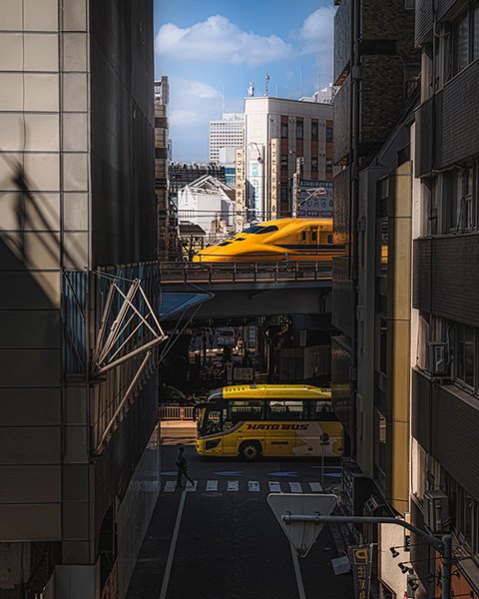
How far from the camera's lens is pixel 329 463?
30.0m

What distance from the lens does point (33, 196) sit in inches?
480

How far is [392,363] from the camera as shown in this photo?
14555mm

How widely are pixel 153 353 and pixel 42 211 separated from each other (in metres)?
10.4

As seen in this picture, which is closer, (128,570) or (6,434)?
(6,434)

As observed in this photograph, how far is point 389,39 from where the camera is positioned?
63.8 feet

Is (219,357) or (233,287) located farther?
(219,357)

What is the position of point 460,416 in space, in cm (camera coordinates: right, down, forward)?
(342, 182, 1098)

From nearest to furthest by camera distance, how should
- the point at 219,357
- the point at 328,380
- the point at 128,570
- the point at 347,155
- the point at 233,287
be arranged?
the point at 128,570 < the point at 347,155 < the point at 233,287 < the point at 328,380 < the point at 219,357

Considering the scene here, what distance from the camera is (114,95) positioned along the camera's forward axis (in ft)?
48.0

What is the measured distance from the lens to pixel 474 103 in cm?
1038

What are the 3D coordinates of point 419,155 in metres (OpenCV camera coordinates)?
(3.39, -2.72, 13.36)

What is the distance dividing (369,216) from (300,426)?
14.4 metres

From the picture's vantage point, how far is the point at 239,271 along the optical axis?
1515 inches

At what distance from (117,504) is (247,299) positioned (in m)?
20.0

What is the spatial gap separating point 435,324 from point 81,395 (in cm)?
644

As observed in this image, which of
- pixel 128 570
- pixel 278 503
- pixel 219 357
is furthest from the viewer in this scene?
pixel 219 357

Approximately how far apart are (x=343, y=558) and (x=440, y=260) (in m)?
11.0

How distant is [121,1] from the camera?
609 inches

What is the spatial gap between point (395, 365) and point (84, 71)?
8196 mm

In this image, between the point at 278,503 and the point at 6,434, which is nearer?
the point at 278,503

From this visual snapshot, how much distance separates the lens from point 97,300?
1267 cm

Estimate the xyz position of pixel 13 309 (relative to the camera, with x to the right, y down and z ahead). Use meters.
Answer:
(-3.89, 0.18, 12.21)
